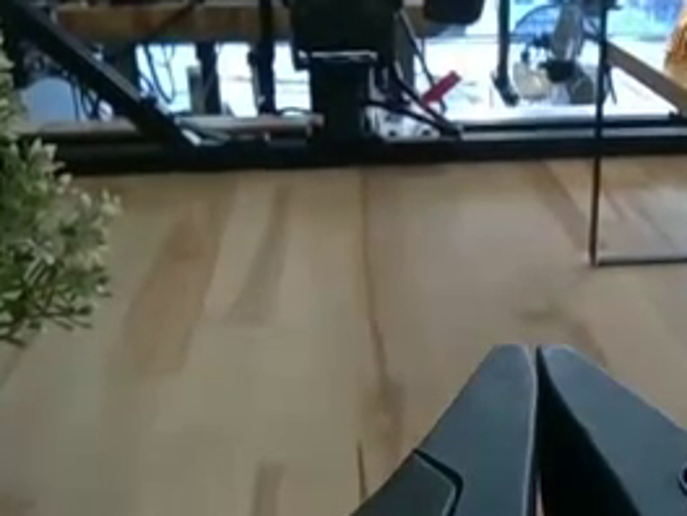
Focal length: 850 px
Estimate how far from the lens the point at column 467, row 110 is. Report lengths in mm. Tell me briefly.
I'd say 843 mm.

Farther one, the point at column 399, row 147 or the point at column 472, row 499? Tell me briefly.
The point at column 399, row 147 is more distant.

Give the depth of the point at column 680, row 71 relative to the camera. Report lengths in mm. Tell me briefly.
The point at column 680, row 71 sits about 406 mm away.

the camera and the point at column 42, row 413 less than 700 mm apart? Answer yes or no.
yes

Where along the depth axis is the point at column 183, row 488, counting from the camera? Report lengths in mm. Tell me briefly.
Approximately 369 mm.

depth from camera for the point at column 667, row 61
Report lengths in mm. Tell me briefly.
Estimated at 433 mm.

